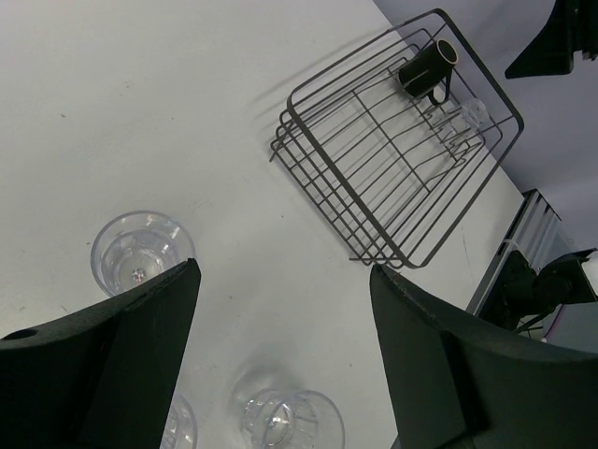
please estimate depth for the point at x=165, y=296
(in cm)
11.5 cm
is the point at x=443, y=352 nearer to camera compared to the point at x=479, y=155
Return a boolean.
true
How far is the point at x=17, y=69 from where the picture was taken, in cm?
38.7 cm
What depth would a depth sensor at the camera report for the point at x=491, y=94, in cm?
72.9 cm
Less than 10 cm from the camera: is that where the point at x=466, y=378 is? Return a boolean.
true
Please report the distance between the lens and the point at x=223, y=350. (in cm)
40.4 cm
